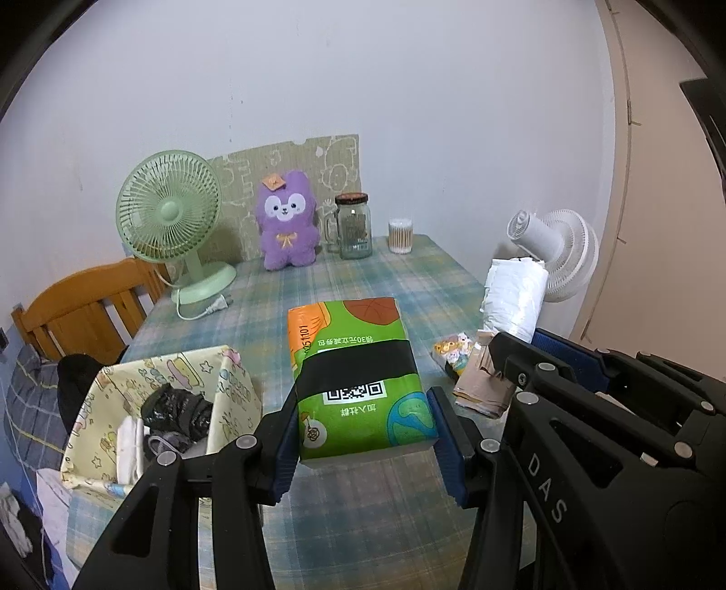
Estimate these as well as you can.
- Can you tell how far the surface at (208, 475) is from the camera? A rough figure will do. Answer in a sentence.
- The photo places the surface at (208, 475) at a depth of 0.06 m.
- Give me the depth of the surface at (574, 165). A rough figure will do. Answer in a sentence.
- Seen from the camera, the surface at (574, 165) lies at a depth of 0.71 m.
- Compute the depth of the surface at (225, 267) in camera coordinates. A rough figure will do. Answer in a sentence.
- The surface at (225, 267) lies at roughly 0.61 m from the camera.
- How far is the surface at (132, 328) from where the picture was taken? A rough figure will do. Answer in a sentence.
- The distance between the lens and the surface at (132, 328) is 0.66 m.
- distance camera the surface at (561, 239)
A rough figure will do. Answer in a sentence.
- Looking through the camera, the surface at (561, 239) is about 0.63 m away.
